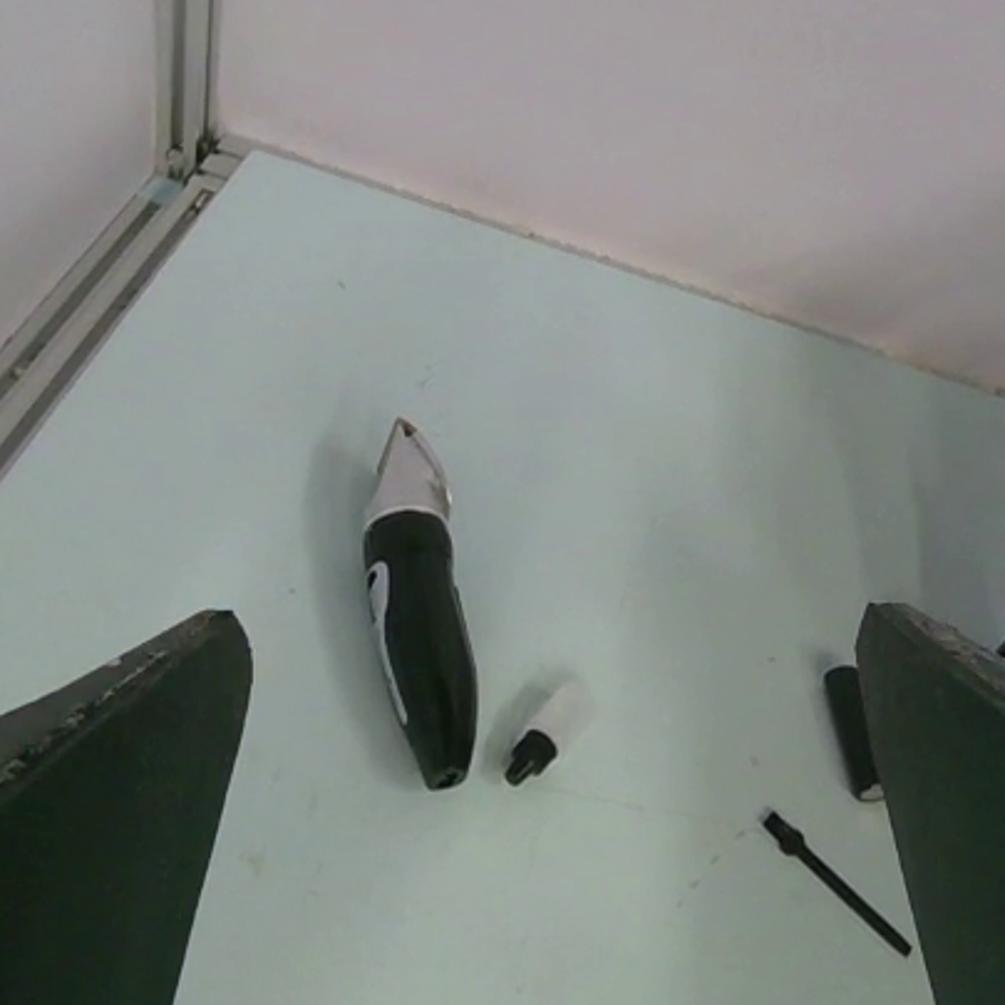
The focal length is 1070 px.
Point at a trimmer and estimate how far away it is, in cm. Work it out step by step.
Position in the image: (415, 624)
Edge pixels: (370, 611), (459, 598)
Span in the image = √((459 - 370)² + (611 - 598)²) = 90 px
Real span ≈ 3.9 cm
Distance from the camera = focal length × real span / span in the image = 1070 × 3.9 / 90 = 46.4 cm
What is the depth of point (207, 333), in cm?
58.7
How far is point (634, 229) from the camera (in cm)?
73.9
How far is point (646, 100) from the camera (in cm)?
67.5
